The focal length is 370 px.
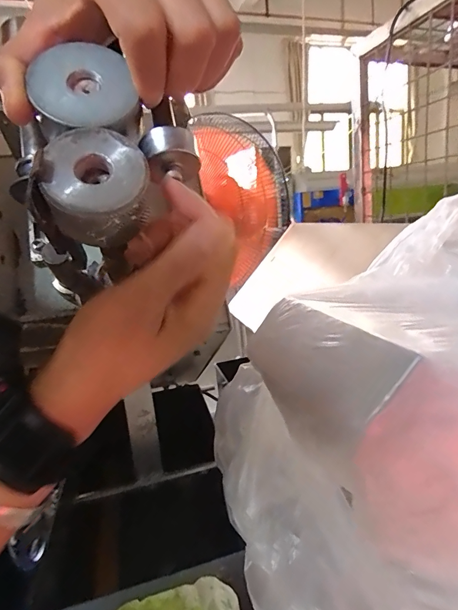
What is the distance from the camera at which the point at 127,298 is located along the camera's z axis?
18.0 cm

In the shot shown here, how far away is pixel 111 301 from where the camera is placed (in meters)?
0.180

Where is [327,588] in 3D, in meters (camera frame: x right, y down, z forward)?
(0.047, 0.136, 0.179)

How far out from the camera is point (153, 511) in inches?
21.10

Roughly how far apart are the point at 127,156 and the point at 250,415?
0.633 feet

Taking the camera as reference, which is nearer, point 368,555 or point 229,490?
point 368,555

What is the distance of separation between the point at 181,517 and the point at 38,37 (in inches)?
21.83

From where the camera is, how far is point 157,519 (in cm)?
53.0

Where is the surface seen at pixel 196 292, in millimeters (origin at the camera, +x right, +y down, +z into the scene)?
(-17, -7, 197)

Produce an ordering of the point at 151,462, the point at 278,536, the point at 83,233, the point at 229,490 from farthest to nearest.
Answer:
the point at 151,462 > the point at 229,490 > the point at 278,536 > the point at 83,233

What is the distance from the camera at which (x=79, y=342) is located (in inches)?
7.03

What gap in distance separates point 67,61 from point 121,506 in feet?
1.796

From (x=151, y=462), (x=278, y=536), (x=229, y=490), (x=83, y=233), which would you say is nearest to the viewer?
(x=83, y=233)

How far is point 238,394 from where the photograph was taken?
0.314 metres

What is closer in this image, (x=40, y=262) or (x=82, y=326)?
(x=82, y=326)

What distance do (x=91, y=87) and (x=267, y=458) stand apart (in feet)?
0.758

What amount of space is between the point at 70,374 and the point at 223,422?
187 mm

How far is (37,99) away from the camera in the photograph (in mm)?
171

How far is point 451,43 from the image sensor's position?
68.6 cm

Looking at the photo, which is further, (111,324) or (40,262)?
(40,262)

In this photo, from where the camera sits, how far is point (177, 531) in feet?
1.710

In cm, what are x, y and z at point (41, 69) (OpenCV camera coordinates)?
(-8.9, -11.2, 17.7)

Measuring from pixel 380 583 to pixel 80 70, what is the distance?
0.285 metres
